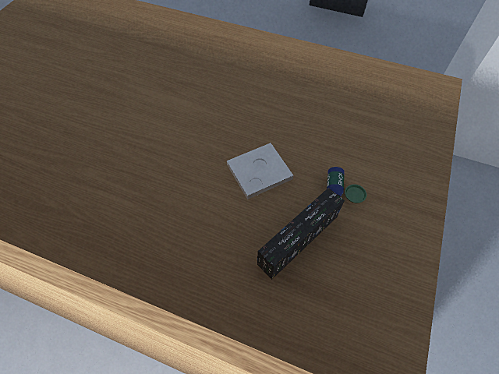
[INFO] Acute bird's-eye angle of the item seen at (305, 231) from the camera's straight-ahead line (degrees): 47
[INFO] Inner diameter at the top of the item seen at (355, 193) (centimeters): 5
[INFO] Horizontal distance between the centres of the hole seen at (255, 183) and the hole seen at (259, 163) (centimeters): 7
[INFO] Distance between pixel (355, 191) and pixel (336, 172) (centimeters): 8
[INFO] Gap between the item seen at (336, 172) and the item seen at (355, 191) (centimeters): 1
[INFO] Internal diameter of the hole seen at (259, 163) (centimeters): 4
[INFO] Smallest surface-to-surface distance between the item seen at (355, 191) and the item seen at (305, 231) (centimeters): 6
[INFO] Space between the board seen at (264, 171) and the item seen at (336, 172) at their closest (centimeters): 9
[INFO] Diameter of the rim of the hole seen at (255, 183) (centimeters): 4
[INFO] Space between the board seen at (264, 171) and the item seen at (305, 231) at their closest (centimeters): 11
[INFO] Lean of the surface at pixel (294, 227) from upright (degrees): 90
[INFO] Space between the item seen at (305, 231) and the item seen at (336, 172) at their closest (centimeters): 1
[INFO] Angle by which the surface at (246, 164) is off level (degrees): 0
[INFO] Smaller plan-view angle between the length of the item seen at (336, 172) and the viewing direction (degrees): 10
